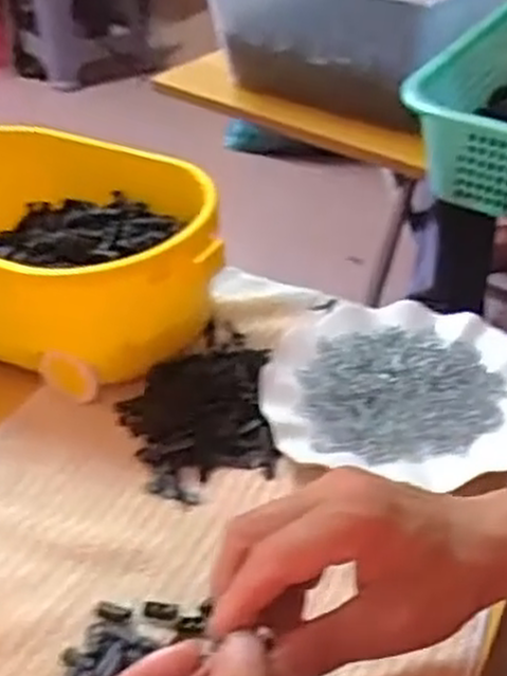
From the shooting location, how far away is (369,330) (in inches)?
23.50

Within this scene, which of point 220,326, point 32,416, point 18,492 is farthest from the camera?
point 220,326

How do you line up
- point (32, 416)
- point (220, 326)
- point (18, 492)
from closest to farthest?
point (18, 492)
point (32, 416)
point (220, 326)

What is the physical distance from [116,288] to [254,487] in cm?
14.5

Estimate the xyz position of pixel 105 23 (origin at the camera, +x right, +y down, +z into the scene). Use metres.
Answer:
(-0.378, -0.831, 2.490)

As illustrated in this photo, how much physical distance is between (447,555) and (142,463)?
24.7 centimetres

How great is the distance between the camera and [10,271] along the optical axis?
0.52 m

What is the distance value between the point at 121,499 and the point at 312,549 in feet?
0.66

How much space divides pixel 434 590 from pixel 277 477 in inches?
7.74

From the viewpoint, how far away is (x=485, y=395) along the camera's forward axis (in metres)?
0.54

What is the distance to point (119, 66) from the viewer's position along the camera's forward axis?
244.6 cm

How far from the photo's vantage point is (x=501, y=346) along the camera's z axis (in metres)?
0.57

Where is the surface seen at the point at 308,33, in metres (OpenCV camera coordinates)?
(0.077, -0.378, 1.113)

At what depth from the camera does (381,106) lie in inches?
41.41

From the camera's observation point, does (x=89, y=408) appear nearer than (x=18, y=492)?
No

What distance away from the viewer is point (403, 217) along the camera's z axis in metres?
1.29

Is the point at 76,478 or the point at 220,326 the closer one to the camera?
the point at 76,478

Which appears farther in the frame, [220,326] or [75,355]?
[220,326]

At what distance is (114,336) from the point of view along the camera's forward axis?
0.55 metres

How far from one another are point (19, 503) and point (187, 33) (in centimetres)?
238.7

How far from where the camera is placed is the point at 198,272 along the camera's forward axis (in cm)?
54.0

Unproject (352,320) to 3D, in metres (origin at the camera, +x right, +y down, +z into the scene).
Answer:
(0.074, -0.011, 0.607)

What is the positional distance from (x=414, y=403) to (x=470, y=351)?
0.07 metres
